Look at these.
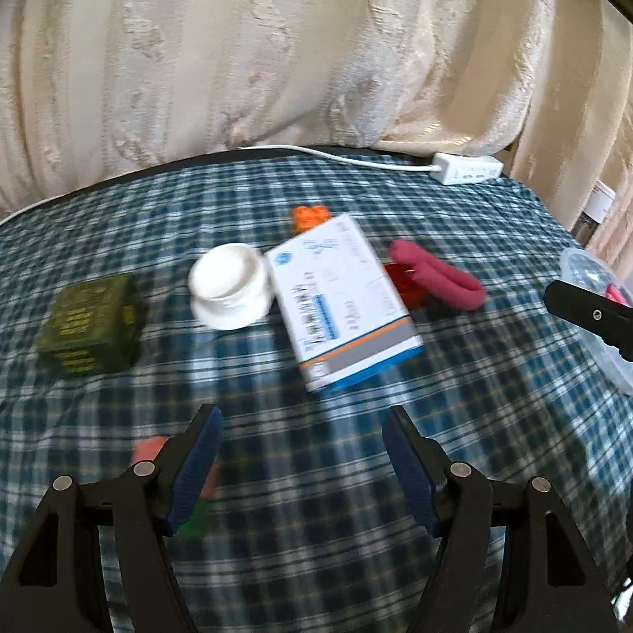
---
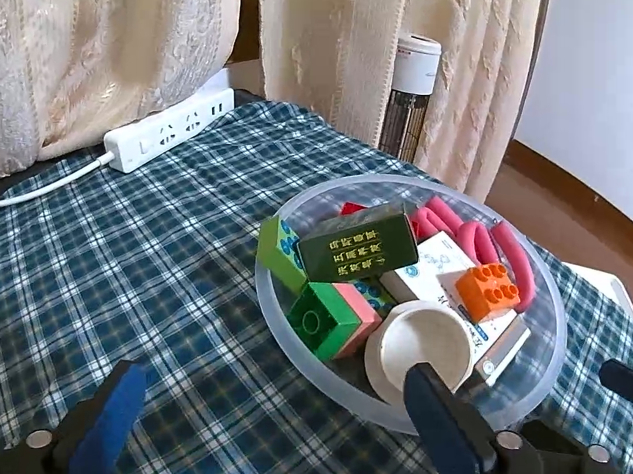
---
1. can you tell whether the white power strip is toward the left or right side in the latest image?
Left.
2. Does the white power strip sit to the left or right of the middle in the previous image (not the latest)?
Right.
